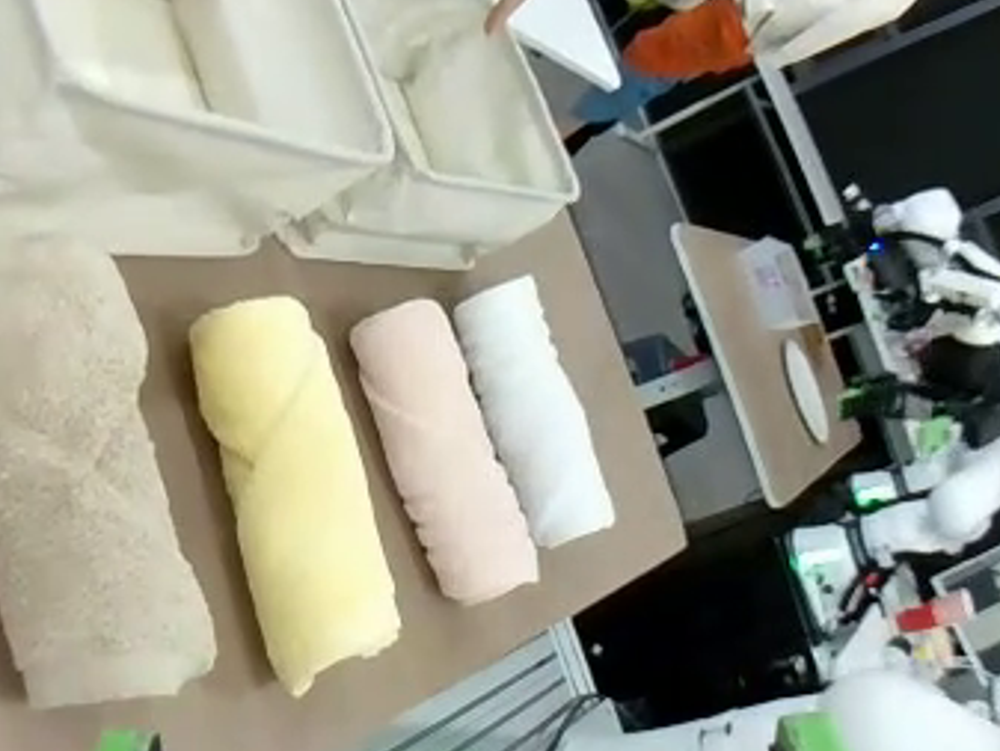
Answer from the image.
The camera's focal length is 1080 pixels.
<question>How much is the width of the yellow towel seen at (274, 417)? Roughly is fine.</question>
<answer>73mm</answer>
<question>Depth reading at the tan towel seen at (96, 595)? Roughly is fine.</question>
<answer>421mm</answer>
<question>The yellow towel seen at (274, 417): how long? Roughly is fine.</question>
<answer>204mm</answer>
